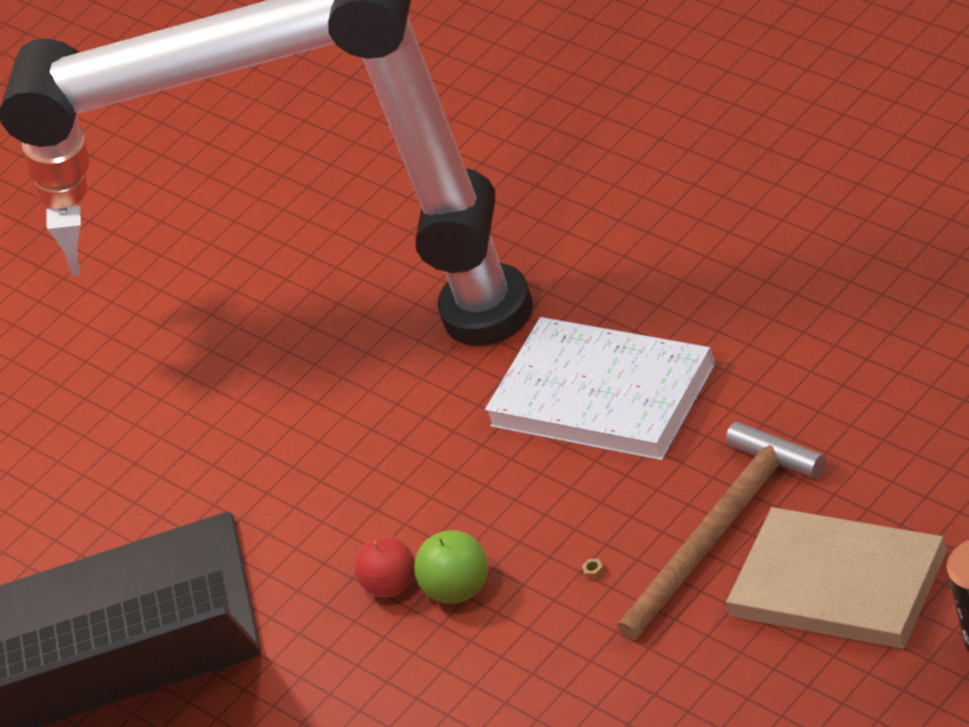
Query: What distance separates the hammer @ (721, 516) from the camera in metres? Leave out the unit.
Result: 3.6
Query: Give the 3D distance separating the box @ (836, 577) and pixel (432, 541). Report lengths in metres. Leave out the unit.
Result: 0.4
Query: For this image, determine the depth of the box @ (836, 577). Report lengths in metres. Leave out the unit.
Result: 3.5
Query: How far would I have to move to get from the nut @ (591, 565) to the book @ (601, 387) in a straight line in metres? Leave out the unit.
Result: 0.2
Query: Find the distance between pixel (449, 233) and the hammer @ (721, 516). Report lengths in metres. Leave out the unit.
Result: 0.4
